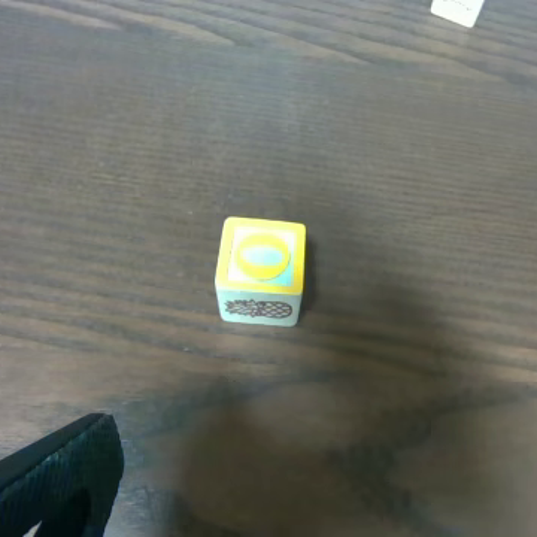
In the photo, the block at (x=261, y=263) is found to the left of the gripper.
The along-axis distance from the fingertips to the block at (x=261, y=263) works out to 8.3 cm.
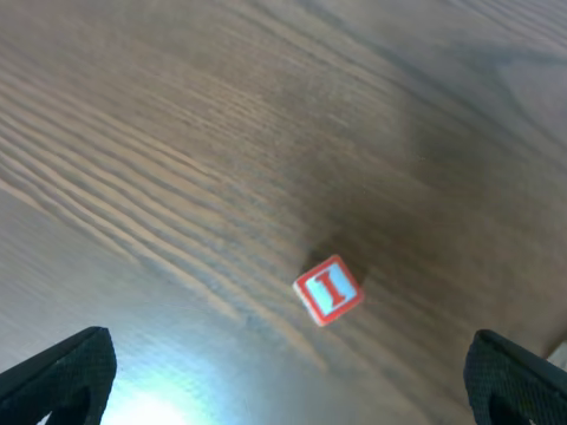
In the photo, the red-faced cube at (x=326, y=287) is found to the right of the gripper.
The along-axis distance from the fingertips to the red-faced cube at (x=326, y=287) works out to 10.8 cm.
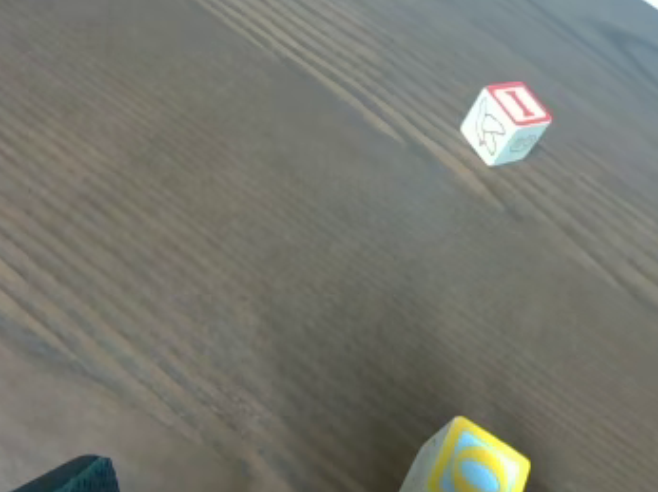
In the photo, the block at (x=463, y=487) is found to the right of the gripper.
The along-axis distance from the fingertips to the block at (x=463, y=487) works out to 7.1 cm.
